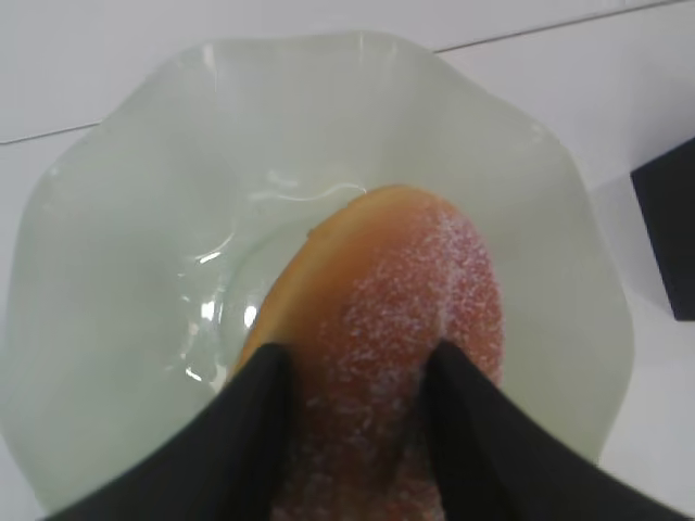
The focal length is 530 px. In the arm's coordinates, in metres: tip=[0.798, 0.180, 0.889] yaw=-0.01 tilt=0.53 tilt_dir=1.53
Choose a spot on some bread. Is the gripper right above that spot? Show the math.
Bread: at (392, 277)
Going straight down, the gripper lands at: (358, 383)
Offset right in the picture ≈ 0.006 m
Offset up in the picture ≈ 0.023 m
Picture right, in the arm's axes = (cos(yaw), sin(yaw)) = (cos(-0.01), sin(-0.01)) = (1.000, -0.010)
Picture up, in the arm's axes = (-sin(yaw), cos(yaw)) = (0.010, 1.000)
Move = offset right × picture right + offset up × picture up = 0.006 × (1.000, -0.010) + 0.023 × (0.010, 1.000) = (0.006, 0.023) m
New position = tip + move = (0.798, 0.180) + (0.006, 0.023) = (0.804, 0.203) m
Length of the move = √(0.006² + 0.023²) = 0.024 m
Lined up (within 0.02 m)? 0.024 ≥ 0.02, so no
